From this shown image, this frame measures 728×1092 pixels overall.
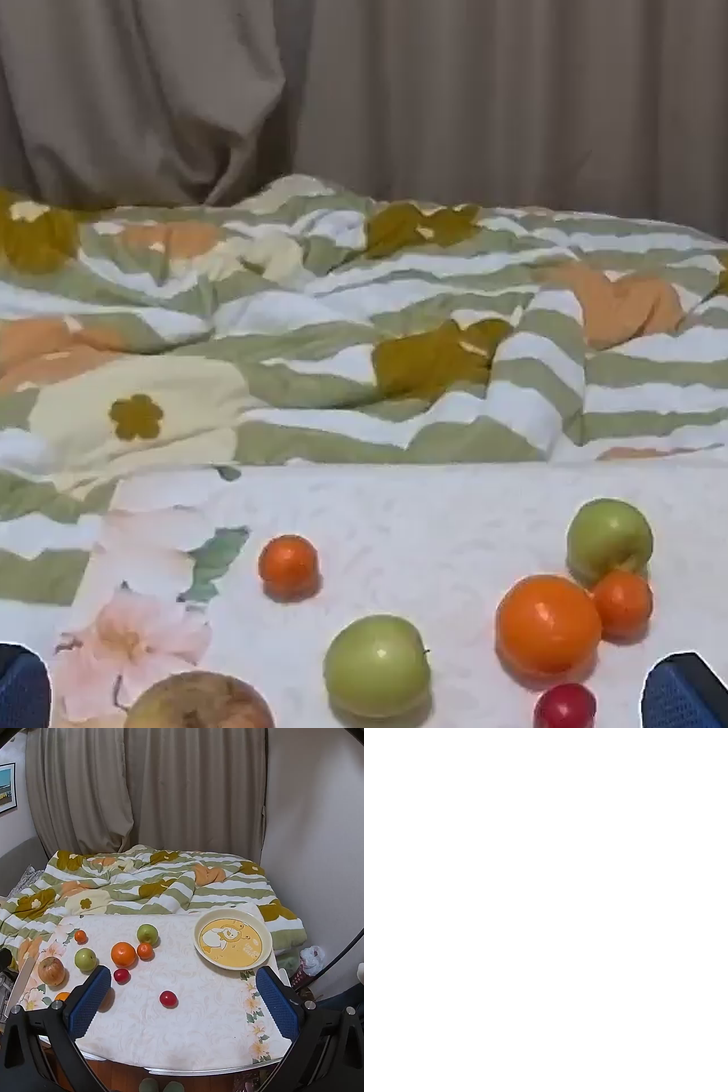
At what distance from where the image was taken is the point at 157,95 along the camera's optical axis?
1.325 m

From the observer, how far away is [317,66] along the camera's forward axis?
135.8 cm

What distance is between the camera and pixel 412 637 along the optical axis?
1.069 feet

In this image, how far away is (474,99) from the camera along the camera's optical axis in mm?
1437

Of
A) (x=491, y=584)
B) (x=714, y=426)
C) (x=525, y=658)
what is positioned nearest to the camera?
(x=525, y=658)

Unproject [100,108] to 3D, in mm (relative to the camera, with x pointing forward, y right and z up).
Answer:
(1297, -525, 534)

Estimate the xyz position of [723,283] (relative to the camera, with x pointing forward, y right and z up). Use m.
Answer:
(1.133, 0.638, 0.158)

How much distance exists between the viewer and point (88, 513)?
0.734 meters

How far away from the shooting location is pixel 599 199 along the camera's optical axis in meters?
1.539

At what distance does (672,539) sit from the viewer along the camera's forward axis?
431mm

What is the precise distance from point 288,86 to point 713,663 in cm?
134.3

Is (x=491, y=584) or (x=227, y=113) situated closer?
(x=491, y=584)

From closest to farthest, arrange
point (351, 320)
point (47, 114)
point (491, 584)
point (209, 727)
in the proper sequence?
1. point (209, 727)
2. point (491, 584)
3. point (351, 320)
4. point (47, 114)

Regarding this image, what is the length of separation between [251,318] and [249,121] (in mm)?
511

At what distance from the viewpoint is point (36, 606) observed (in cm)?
61.2

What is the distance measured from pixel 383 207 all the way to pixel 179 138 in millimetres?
451

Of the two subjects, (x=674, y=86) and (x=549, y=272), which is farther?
(x=674, y=86)

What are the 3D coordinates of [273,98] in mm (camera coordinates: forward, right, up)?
(1300, -172, 522)

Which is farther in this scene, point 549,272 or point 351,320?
point 549,272

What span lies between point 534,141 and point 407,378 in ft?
2.730

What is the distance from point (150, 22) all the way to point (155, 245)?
0.476 meters

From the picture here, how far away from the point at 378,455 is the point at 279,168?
0.921m

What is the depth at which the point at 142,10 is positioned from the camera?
47.14 inches
